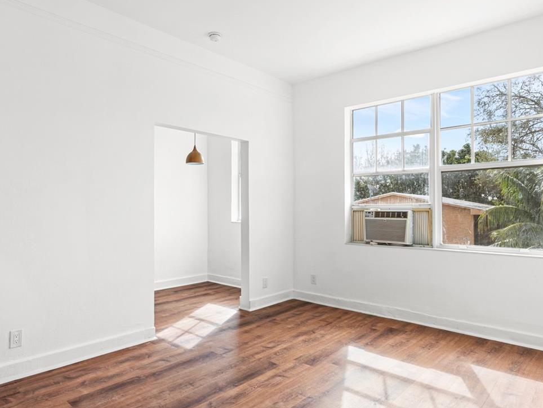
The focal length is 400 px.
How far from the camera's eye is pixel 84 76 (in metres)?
3.20

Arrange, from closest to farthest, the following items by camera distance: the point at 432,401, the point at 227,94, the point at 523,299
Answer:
the point at 432,401, the point at 523,299, the point at 227,94

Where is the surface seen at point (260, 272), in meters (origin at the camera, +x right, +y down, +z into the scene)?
(-0.14, 0.84, 4.89)

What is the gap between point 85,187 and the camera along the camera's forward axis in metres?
3.21

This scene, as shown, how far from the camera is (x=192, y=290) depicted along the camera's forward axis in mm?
5829

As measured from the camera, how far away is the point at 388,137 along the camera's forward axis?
4691mm

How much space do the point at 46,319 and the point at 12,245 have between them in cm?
61

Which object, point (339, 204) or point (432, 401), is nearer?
point (432, 401)

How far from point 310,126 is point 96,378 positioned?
3.74m

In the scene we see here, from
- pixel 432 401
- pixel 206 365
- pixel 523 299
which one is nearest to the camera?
pixel 432 401

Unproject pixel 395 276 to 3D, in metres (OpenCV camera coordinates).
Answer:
(1.35, 0.79, 4.47)

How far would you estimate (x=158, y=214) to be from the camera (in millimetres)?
5911

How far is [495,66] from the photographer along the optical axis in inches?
151

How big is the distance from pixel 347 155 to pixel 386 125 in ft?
1.86

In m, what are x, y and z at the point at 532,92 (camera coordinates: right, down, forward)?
(2.35, -1.00, 3.75)

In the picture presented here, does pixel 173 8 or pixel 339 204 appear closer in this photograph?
pixel 173 8

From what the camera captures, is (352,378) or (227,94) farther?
(227,94)

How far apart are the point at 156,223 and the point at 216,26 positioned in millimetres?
3169

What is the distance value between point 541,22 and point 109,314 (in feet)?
14.7

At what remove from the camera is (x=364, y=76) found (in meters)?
4.74

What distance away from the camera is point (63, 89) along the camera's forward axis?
3.08 metres

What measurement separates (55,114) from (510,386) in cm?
383

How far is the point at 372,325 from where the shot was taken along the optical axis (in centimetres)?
418
